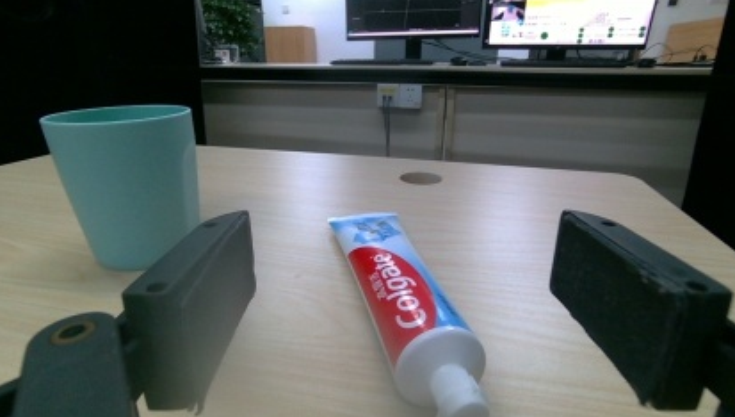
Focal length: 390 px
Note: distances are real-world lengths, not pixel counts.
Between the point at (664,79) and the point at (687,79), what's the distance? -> roughly 4.7cm
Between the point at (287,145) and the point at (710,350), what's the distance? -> roughly 161.1cm
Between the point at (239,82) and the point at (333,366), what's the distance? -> roughly 156.1cm
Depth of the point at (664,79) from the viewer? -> roughly 98.3cm
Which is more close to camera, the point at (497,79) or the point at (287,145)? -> the point at (497,79)
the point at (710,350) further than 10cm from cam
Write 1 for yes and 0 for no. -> 0
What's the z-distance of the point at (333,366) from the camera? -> roughly 18.2cm
